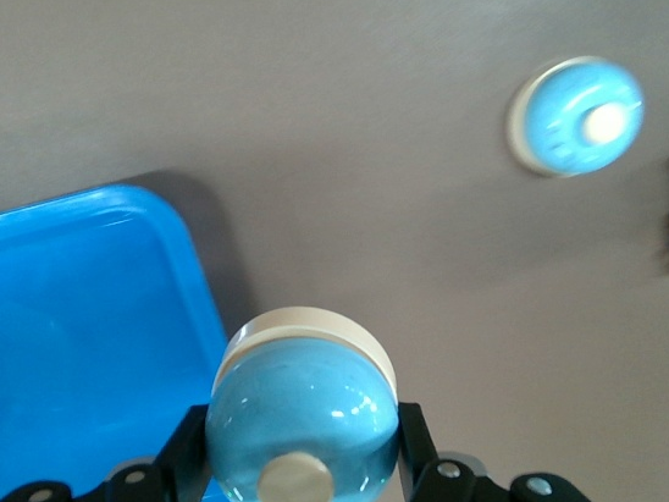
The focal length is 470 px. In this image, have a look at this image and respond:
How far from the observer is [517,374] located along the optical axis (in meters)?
0.328

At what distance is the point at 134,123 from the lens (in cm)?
27.0

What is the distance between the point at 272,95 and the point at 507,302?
0.197 m

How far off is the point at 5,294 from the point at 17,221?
6.8 cm

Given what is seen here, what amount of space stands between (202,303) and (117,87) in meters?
0.130

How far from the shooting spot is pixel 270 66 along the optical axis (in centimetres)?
26.3

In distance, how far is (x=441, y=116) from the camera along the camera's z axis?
27.4 cm

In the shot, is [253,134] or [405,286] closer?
[253,134]

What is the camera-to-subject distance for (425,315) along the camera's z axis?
312 millimetres

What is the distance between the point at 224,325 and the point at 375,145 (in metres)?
0.150

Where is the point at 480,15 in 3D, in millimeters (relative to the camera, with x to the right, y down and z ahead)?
(80, -130, 258)

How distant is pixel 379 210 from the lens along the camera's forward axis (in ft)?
0.951

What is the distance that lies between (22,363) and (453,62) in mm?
333

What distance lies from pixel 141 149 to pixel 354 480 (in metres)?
0.225

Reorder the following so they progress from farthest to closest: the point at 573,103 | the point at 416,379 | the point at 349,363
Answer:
the point at 416,379, the point at 573,103, the point at 349,363

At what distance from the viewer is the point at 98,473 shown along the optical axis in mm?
339

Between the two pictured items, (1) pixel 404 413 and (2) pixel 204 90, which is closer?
(1) pixel 404 413

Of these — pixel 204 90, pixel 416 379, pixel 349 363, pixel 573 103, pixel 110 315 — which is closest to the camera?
pixel 349 363

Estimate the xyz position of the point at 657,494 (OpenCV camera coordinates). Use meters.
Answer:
(0.252, 0.190, 0.365)

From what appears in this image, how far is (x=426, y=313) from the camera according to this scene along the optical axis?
1.023ft

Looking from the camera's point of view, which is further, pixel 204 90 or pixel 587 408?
pixel 587 408

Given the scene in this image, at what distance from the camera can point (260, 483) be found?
11.9 centimetres

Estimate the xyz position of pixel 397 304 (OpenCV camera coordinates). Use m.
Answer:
(0.041, 0.035, 0.309)
